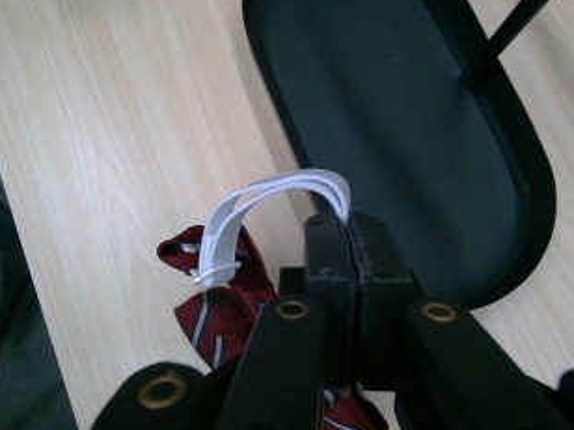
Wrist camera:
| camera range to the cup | Not in this picture |
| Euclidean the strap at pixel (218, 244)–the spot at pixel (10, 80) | 25 cm |
